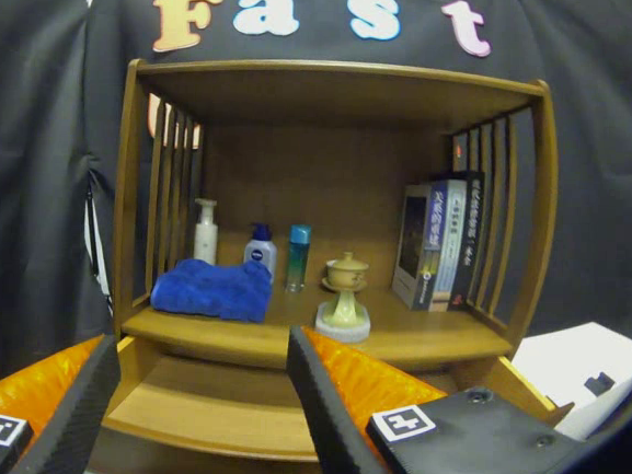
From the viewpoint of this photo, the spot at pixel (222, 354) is 41.8 centimeters away.
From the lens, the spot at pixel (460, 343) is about 48.5 centimeters away.
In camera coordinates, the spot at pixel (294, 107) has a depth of 59.0 centimeters.
